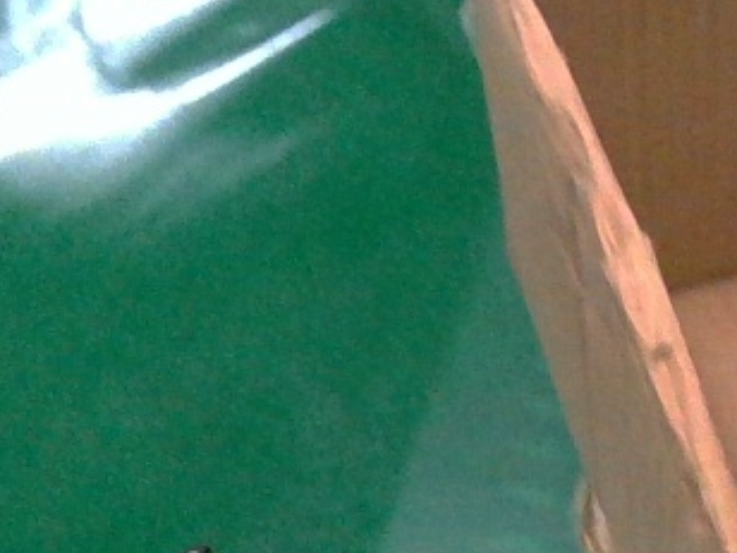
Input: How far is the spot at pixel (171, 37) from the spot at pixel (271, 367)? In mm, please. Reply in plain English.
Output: 273 mm
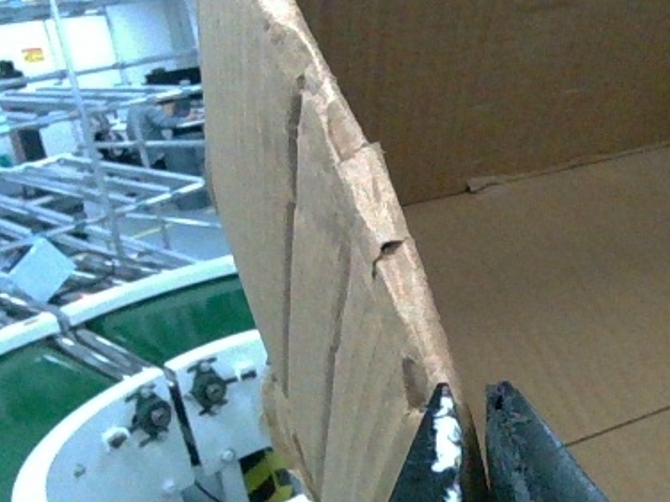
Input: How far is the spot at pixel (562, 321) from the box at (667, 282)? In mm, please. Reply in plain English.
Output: 60 mm
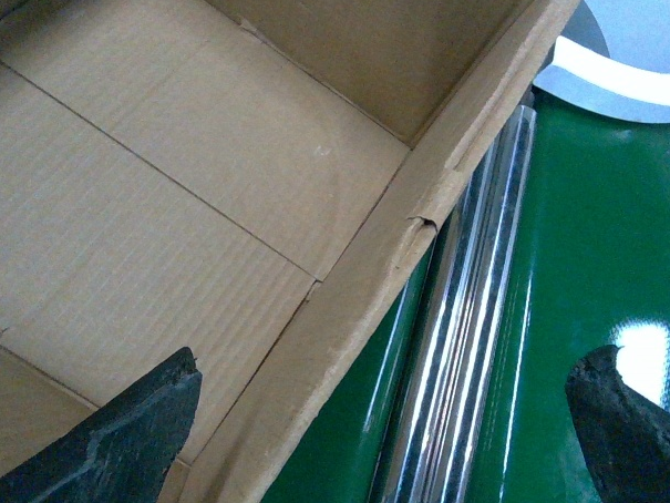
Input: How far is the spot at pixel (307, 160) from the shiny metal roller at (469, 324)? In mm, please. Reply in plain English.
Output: 189 mm
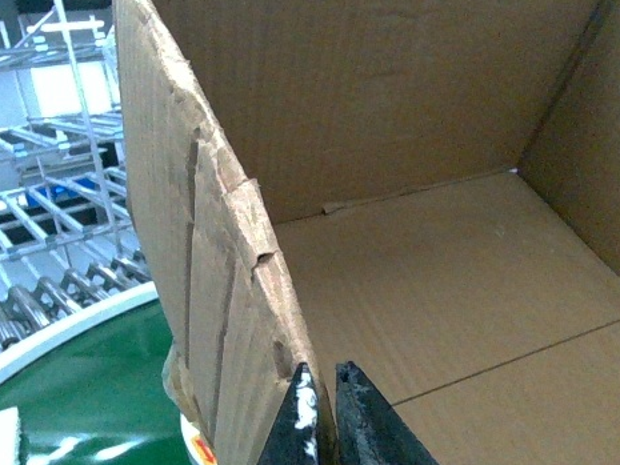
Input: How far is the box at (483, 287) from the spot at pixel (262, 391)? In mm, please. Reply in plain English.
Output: 275 mm
